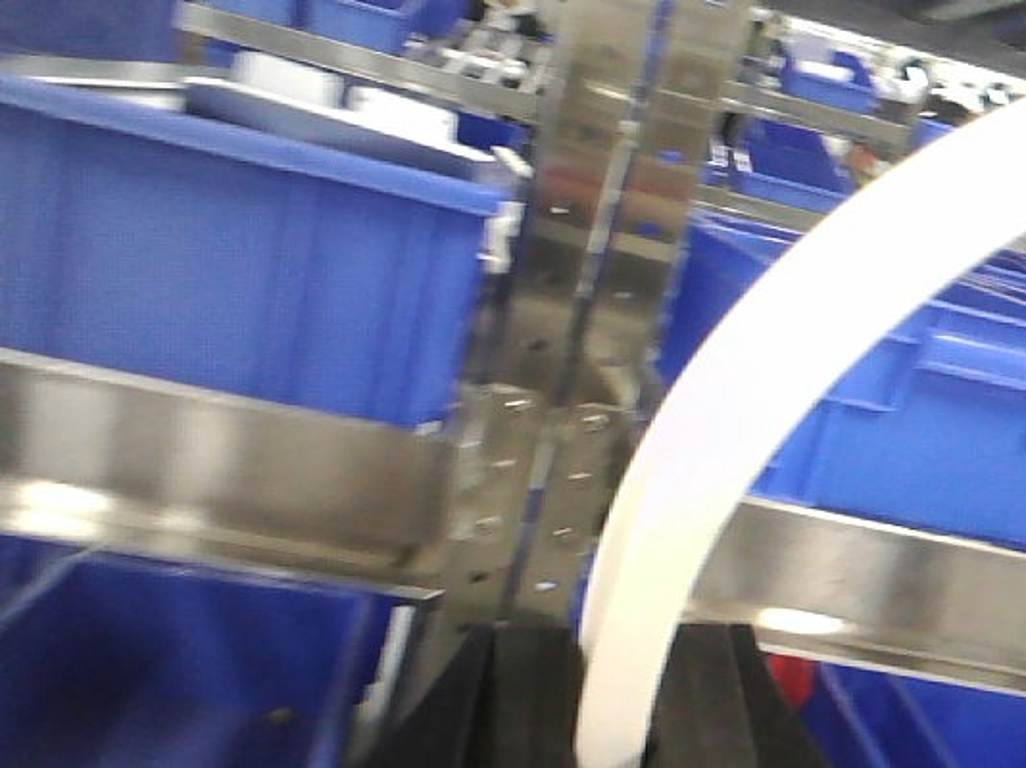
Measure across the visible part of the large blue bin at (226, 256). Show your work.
Physical span ~ 14.1 cm
Opposite edges: (200, 384), (253, 130)
Span in pixels = sqrt((253 - 200)**2 + (384 - 130)**2) = 259 px
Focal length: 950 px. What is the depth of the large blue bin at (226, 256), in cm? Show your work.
Depth = focal length * physical span / span in pixels = 950 * 14.1 / 259 = 51.7 cm
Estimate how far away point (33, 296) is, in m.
0.561
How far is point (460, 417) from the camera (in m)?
0.597
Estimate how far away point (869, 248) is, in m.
0.088
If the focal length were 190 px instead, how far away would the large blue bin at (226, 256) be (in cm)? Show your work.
Depth = focal length * physical span / span in pixels = 190 * 14.1 / 259 = 10.3 cm
